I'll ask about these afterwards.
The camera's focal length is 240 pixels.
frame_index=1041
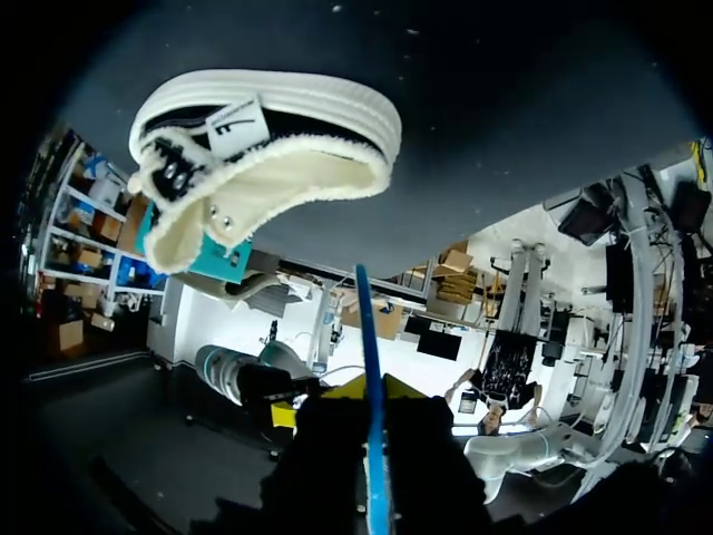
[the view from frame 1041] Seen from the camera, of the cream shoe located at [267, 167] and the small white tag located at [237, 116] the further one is the cream shoe.
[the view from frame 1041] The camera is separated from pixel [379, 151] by 4.6 in.
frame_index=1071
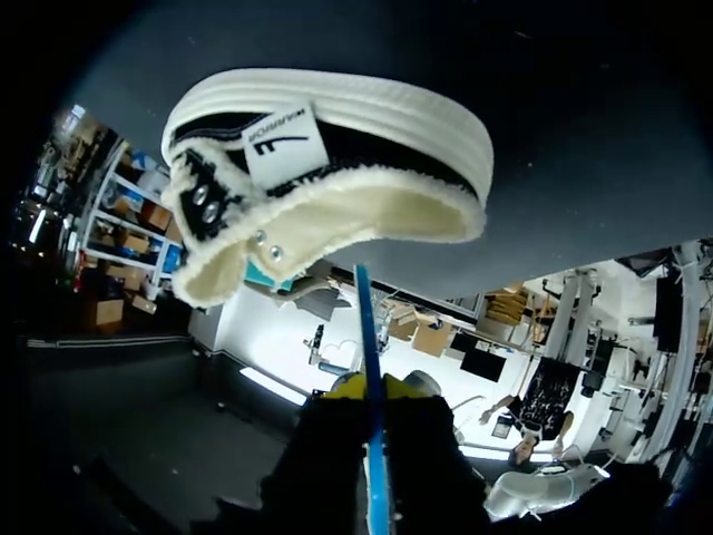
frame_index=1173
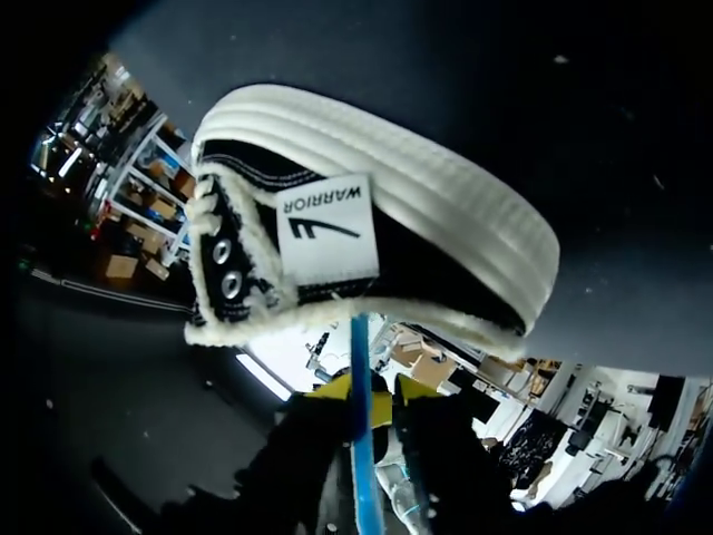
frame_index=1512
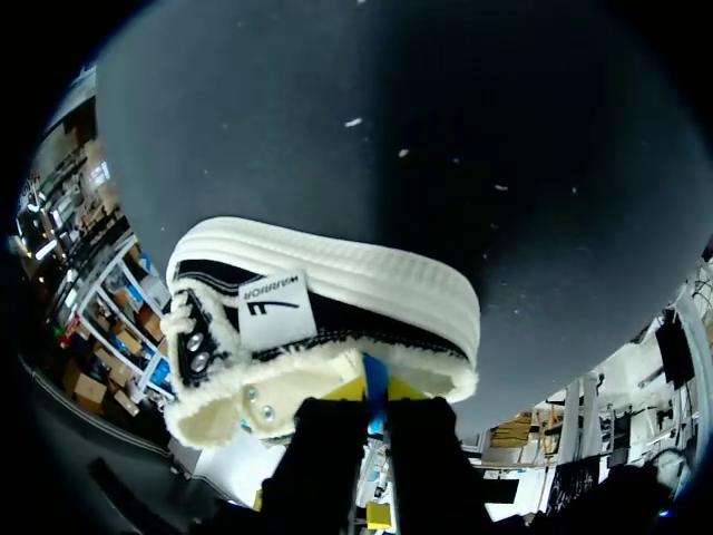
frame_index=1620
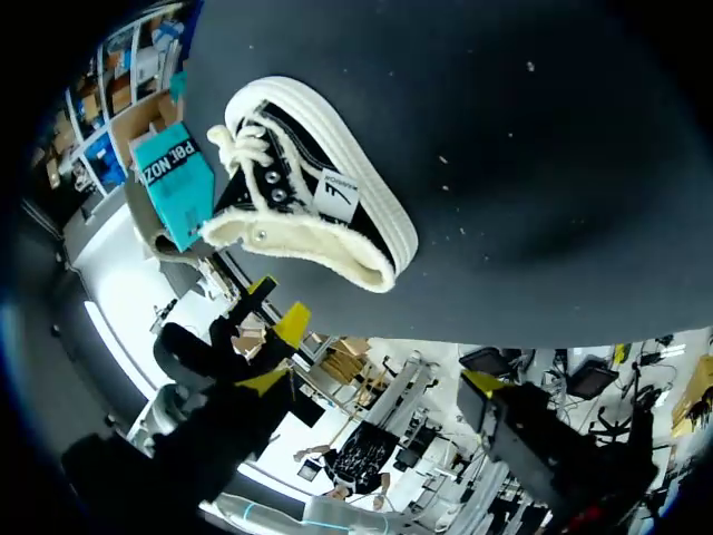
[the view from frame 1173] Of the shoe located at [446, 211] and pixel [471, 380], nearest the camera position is the shoe located at [446, 211].
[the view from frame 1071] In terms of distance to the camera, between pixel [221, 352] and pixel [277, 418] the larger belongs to pixel [221, 352].
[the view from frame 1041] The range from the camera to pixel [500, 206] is 7.5 in.
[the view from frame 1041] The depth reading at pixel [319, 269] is 56.5 in.
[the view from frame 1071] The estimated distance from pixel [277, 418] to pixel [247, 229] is 158.4 in.
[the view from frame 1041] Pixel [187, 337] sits 120.1 in from the camera.
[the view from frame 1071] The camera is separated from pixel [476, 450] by 114.8 in.
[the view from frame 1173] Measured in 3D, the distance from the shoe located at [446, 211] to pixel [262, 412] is 161.7 in.
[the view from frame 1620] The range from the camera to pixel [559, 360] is 31.3 in.
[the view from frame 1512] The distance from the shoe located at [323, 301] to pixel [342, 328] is 0.6 in.
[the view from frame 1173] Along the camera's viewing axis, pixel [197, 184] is 4.1 in out.
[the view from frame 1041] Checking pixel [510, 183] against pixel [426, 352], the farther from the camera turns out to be pixel [426, 352].
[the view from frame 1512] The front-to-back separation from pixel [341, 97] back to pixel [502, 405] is 5.8 in.
